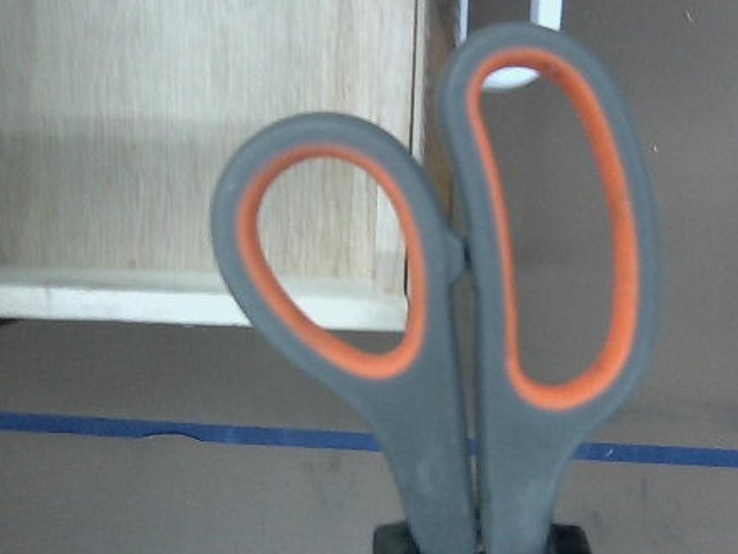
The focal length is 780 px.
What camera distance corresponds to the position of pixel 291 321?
0.468 feet

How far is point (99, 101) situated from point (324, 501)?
24.4 centimetres

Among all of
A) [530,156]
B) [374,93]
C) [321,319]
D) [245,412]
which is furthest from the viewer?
[245,412]

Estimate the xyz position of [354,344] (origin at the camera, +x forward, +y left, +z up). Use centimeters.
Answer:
(33.8, 0.6, -2.9)

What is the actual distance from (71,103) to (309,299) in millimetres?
116

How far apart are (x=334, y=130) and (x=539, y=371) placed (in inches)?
11.54

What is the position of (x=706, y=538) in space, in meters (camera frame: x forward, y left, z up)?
(0.411, -0.184, -0.142)

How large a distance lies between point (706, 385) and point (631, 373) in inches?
11.44

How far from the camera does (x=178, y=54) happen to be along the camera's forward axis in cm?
27.9

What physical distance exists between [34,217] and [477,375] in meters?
0.20

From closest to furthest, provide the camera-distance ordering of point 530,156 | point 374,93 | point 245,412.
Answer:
1. point 374,93
2. point 530,156
3. point 245,412

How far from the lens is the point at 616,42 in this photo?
38.5cm

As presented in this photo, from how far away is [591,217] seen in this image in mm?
396

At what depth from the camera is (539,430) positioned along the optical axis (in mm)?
141

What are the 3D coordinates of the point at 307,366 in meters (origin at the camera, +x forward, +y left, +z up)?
(0.143, 0.011, -0.016)

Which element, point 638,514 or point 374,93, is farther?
point 638,514

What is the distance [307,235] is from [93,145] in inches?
3.21

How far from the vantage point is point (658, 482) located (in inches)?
16.13

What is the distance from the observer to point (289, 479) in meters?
0.43

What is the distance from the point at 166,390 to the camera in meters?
0.42

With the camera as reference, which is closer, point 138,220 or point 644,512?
point 138,220

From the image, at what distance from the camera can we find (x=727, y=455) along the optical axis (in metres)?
0.41

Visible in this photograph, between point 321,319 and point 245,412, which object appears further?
point 245,412
